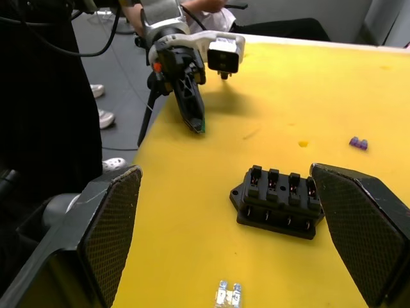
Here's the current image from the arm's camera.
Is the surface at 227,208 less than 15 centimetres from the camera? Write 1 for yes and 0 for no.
0
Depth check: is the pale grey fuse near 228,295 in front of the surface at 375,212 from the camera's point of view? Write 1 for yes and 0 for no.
0
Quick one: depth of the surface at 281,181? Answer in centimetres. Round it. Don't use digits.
twenty-one centimetres
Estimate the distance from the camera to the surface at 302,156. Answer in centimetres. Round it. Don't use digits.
twenty-eight centimetres
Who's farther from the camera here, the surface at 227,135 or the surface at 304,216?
the surface at 227,135
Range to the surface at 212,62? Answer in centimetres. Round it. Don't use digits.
thirty-three centimetres
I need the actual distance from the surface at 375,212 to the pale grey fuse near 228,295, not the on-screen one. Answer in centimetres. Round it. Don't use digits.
fourteen centimetres
